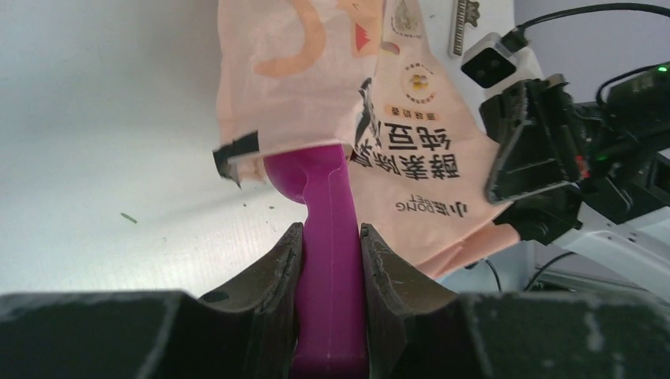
Q: Distance of point [11, 182] relative to the magenta scoop at [329, 260], in mm? A rough figure will do. Number only.
A: 202
Q: distance from point [188, 144] to point [331, 190], in mm? A rough figure will do. Number only.
A: 161
Q: Camera distance of the magenta scoop at [329, 260], in mm? A rough figure will do. Number only.
A: 115
Q: Which is the more distant of point [208, 226] and point [309, 120]?
A: point [208, 226]
